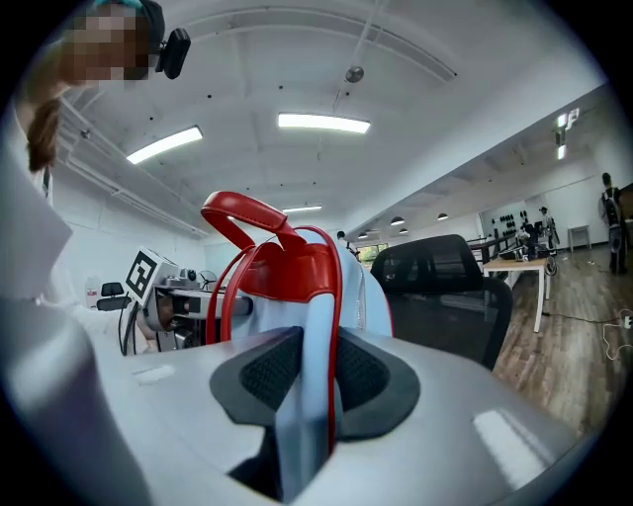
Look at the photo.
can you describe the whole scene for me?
a red and pale blue bag with a red handle sits in front of the camera, just past a pair of dark gripper fingers. behind it there's a black mesh office chair, and a table stands on a wood-look floor off to the right. the room has a white ceiling with bright light panels, and part of a person with a pixelated face shows at the top left.

What's the depth to the chair at (445, 288)? Measure in metres. Answer in a sentence.
The chair at (445, 288) is at a depth of 0.35m.

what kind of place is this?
a bright indoor lab or office

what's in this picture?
a fisheye view of a red and pale blue bag held near dark gripper fingers, in a bright room with office chairs and desks.

The point at (449, 269) vs the point at (241, 150), which is nearer the lens? Answer in a sentence.
Of the point at (449, 269) and the point at (241, 150), the one in front from the camera's view is the point at (449, 269).

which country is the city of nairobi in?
kenya

